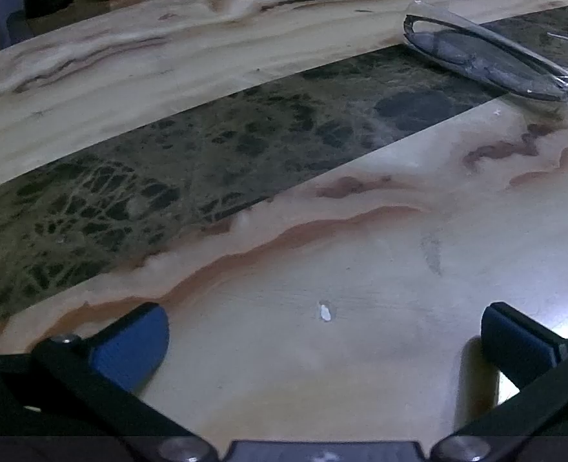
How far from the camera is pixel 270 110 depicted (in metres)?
0.276

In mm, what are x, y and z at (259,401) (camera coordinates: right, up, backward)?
(-8, -53, -143)

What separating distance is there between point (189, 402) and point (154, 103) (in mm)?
207

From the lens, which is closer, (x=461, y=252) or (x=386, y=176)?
(x=461, y=252)

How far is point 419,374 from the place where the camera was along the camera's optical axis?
0.477 ft

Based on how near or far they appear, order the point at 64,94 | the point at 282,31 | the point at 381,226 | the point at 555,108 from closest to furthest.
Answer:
1. the point at 381,226
2. the point at 555,108
3. the point at 64,94
4. the point at 282,31

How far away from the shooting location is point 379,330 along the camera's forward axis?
0.524 feet

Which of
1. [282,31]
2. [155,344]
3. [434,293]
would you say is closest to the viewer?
[155,344]

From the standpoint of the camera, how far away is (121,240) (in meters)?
0.200

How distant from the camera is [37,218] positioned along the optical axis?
215 millimetres

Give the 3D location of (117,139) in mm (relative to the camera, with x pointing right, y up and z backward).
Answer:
(-97, 51, -263)

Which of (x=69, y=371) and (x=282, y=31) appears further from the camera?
(x=282, y=31)

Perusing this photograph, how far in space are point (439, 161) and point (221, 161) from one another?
0.110 meters

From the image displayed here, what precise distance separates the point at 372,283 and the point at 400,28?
0.938ft

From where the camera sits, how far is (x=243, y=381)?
0.149 m

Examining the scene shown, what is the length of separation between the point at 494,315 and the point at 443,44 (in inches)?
9.30

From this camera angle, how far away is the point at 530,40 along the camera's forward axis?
358mm

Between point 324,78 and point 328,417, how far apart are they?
22.9 cm

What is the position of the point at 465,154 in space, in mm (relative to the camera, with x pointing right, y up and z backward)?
(93, 39, -233)

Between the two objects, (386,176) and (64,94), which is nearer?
(386,176)

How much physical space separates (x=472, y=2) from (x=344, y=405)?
1.501 ft

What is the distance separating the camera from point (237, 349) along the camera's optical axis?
158 mm

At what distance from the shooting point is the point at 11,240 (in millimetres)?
204
